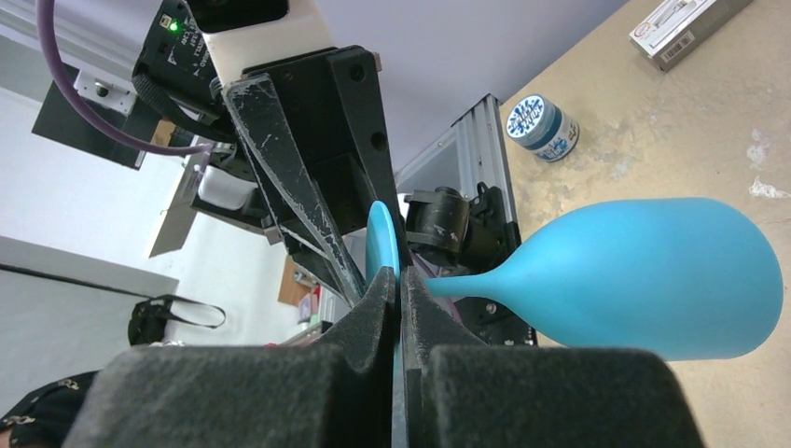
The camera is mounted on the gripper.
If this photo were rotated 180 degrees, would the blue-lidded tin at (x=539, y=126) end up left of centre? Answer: Yes
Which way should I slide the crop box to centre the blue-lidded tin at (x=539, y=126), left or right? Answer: Right
